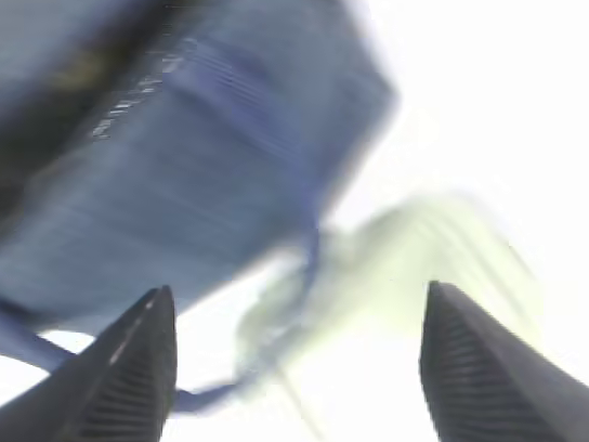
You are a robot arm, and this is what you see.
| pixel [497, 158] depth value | 289 millimeters |
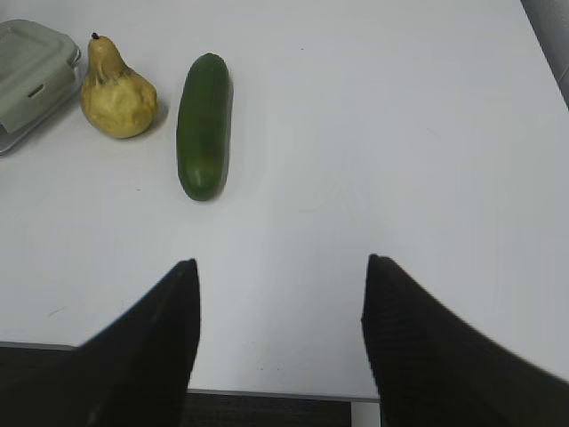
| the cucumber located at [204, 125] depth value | 389 millimeters |
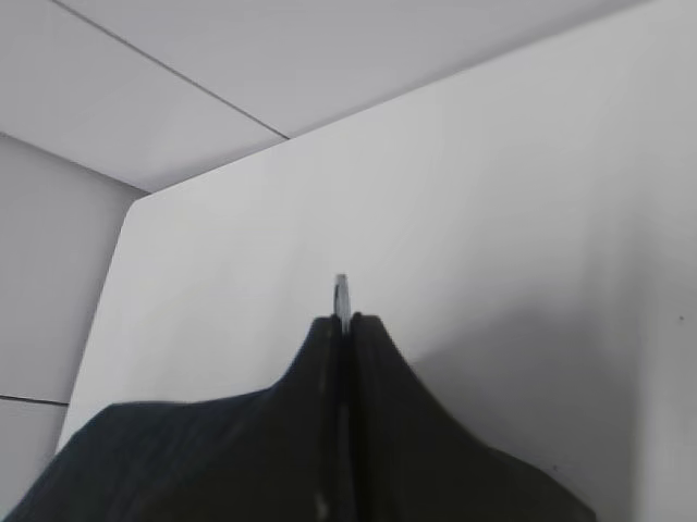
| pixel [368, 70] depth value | 389 millimeters |
